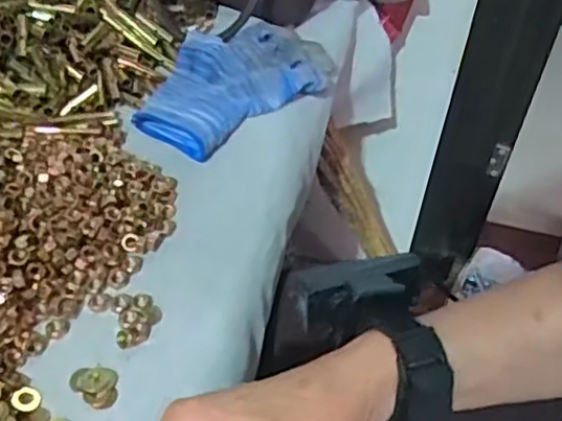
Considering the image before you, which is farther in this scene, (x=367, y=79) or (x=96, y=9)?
(x=367, y=79)

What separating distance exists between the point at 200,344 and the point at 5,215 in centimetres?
15.7

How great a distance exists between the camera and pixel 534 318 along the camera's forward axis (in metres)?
0.354

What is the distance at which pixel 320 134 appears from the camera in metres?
0.625

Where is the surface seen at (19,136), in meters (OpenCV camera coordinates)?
(-0.203, -0.058, 0.548)

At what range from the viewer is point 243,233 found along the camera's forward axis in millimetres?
516

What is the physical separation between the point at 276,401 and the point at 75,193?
26.4 centimetres

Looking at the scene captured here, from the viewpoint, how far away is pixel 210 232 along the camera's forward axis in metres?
0.514

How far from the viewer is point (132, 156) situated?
0.552 metres

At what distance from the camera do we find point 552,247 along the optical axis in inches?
46.82

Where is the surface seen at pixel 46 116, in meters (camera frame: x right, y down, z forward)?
(-0.188, -0.075, 0.565)

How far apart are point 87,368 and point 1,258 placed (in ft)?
0.302

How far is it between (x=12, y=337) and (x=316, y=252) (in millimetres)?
686

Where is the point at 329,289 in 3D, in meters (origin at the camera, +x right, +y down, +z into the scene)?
(0.025, 0.042, 0.364)

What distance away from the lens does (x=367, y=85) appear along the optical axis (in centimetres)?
77.1

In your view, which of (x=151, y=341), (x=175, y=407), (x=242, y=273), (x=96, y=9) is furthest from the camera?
(x=96, y=9)

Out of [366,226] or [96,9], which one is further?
[366,226]

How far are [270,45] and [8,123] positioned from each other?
0.224m

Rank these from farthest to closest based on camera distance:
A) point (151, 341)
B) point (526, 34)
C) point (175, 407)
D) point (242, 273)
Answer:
point (526, 34), point (242, 273), point (151, 341), point (175, 407)

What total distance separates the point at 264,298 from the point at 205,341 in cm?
6.8

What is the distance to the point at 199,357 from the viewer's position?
1.456ft

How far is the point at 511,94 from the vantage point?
1.009m

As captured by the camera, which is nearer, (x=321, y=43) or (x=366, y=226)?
(x=321, y=43)
